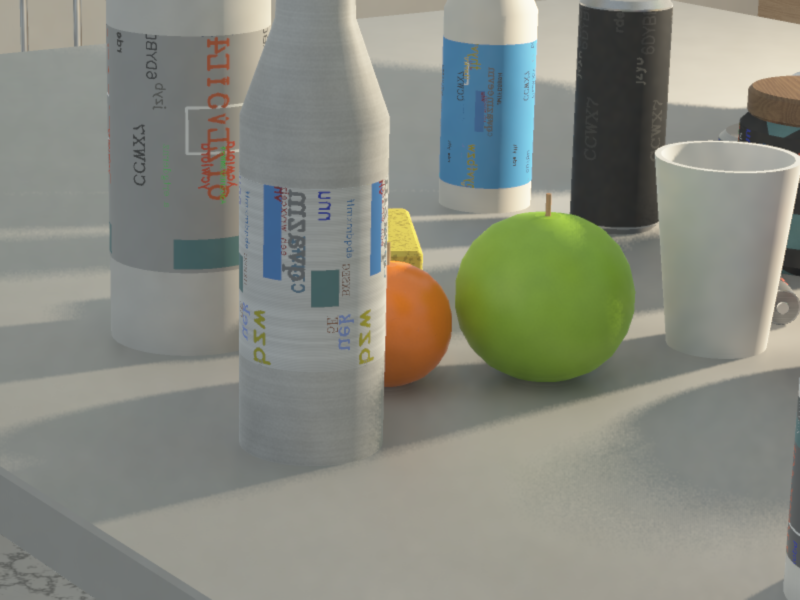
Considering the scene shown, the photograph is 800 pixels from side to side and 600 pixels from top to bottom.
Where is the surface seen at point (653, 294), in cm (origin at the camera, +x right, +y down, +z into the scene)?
(13.2, -0.3, 112.3)

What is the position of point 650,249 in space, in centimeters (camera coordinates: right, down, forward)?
(14.0, -2.8, 121.0)

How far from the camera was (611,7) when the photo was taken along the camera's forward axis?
120.2 centimetres

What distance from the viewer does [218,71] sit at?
97.3 cm

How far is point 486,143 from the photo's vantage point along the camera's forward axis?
1268 mm

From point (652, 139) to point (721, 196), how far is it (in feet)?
0.790

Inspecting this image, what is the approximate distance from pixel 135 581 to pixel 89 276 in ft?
1.218

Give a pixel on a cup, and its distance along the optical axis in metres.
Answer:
(722, 242), 0.998 metres

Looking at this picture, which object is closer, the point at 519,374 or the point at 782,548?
the point at 782,548

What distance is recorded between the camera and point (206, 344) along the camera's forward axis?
1.007 metres

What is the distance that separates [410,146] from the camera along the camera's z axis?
1453 millimetres

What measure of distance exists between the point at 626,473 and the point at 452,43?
1.484ft

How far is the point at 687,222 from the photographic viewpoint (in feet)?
3.287

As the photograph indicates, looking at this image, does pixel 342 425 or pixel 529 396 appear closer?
pixel 342 425

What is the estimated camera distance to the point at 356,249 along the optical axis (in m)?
0.853

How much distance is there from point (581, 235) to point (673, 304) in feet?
0.296

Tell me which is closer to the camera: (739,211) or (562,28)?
(739,211)

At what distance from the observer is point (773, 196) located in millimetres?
994
